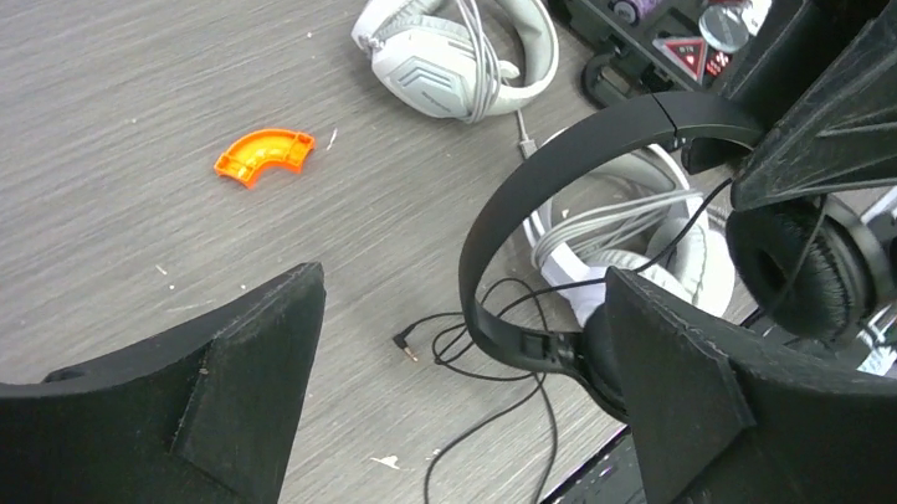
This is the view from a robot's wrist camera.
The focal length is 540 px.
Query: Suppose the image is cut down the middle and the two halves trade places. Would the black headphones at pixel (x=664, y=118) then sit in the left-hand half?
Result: yes
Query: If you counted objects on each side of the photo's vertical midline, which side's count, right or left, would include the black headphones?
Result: right
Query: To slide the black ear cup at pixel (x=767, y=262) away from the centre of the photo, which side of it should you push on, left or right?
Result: left
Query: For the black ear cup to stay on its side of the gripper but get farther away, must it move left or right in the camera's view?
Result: right
